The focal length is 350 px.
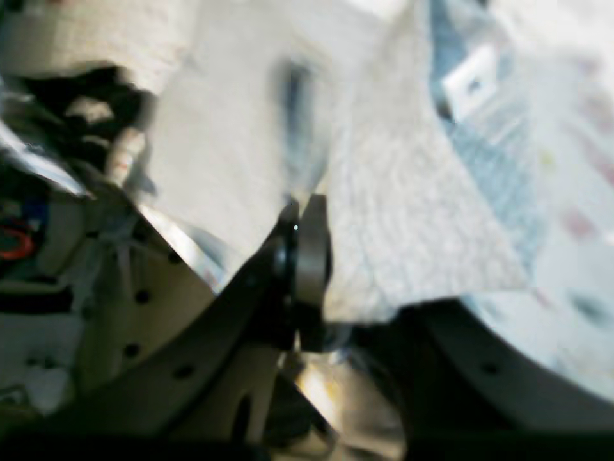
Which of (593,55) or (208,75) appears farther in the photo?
(208,75)

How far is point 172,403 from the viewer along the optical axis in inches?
2.04

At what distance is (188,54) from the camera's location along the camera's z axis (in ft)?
1.11

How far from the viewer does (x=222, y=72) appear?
1.021 feet

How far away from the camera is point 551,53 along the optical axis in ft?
0.56

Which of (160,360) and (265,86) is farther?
(265,86)

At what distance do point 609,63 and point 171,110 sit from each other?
13.29 inches

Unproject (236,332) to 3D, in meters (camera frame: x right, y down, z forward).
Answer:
(-0.013, 0.019, 0.067)

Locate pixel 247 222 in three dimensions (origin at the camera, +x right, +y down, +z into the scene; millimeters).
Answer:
(-47, -6, 285)

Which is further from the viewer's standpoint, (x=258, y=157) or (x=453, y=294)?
(x=258, y=157)

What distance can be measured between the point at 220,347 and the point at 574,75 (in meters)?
0.20

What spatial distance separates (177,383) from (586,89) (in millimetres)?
211

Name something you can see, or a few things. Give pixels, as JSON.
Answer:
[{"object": "grey T-shirt", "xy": [370, 211]}]

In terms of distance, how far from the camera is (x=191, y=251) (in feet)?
1.06

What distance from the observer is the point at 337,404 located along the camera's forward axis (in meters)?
0.22

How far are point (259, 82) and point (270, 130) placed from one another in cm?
4.3

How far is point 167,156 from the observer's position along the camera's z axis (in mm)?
347

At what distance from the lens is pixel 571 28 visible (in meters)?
0.16
